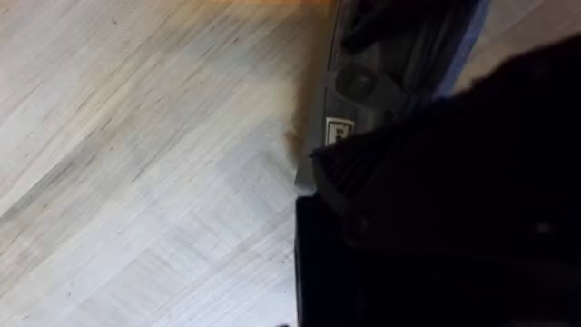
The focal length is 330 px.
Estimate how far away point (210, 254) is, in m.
0.27
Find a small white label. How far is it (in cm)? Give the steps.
Location: (339, 126)
Opposite edges: (327, 131), (352, 131)
Size in the image = 352 - 327 = 25 px
True size: about 1.6 cm
Depth = focal length * true size / size in the image = 330 * 1.6 / 25 = 21.1 cm
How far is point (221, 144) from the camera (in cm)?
24.9
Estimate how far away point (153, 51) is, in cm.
23.3
